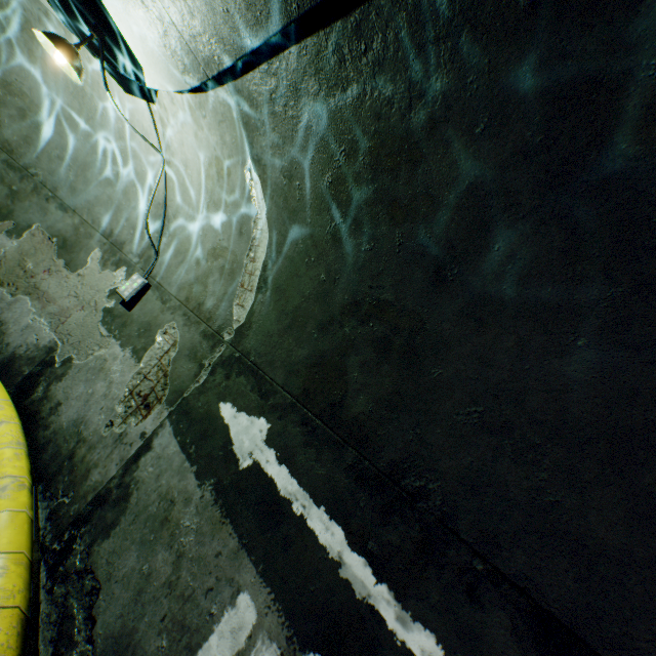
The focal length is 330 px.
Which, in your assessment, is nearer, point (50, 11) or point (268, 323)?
point (268, 323)

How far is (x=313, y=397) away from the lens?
7.86 ft

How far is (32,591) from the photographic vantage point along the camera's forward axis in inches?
105

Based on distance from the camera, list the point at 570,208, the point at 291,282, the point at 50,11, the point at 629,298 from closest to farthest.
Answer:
the point at 629,298 → the point at 570,208 → the point at 291,282 → the point at 50,11

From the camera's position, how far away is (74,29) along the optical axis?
368 centimetres

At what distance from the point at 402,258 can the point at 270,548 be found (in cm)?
192

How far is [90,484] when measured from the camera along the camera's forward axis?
3.27 meters

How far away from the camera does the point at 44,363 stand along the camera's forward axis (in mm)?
4695

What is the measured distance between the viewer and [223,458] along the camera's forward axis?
8.54 ft

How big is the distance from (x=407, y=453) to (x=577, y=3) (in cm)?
193

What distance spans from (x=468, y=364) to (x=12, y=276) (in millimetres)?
6634

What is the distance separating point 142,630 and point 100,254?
5.02m

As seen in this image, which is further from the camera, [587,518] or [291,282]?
[291,282]

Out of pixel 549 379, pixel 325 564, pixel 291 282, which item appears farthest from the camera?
pixel 291 282

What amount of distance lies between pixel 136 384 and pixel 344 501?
125 inches

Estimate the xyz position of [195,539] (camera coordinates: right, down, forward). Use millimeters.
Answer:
(-929, 1481, 2295)

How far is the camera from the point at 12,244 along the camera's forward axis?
5.14 metres

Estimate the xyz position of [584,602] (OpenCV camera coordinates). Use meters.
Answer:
(0.93, 0.99, 1.18)

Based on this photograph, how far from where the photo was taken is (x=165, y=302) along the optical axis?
455cm

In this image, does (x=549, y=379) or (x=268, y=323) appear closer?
(x=549, y=379)

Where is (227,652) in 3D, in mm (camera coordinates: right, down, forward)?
(-545, 1751, 1771)

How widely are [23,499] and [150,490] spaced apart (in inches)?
58.3

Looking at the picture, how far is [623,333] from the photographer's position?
47.8 inches
